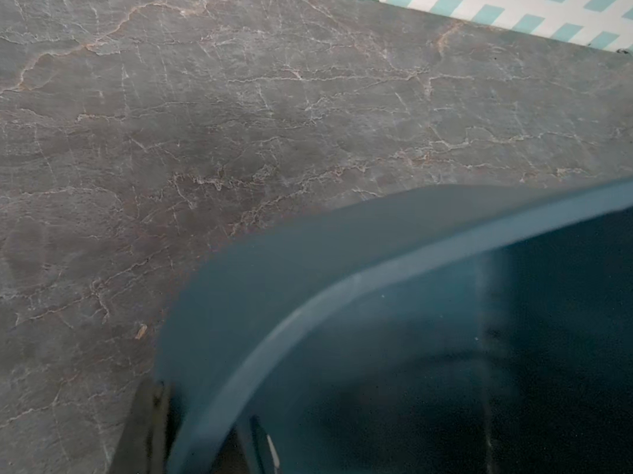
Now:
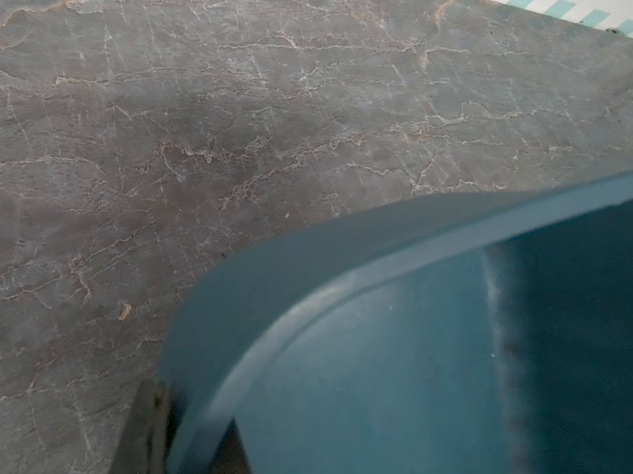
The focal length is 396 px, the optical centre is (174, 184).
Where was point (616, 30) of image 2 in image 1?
[627, 50]
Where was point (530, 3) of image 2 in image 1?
[535, 28]
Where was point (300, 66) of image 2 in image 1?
[306, 97]
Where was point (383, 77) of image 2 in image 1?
[387, 105]
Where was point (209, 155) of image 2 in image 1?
[219, 183]
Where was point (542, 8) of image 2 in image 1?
[548, 32]
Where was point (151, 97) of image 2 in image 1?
[165, 130]
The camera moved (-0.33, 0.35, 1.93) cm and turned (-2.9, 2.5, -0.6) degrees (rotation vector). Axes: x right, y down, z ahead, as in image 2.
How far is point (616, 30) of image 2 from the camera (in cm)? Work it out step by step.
In image 1: (627, 50)
Lens distortion: small, but non-square pixels can throw off triangulation
Depth ≈ 53.4 cm
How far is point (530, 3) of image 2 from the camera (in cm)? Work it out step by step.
In image 1: (535, 28)
Lens distortion: small, but non-square pixels can throw off triangulation
Depth ≈ 49.9 cm
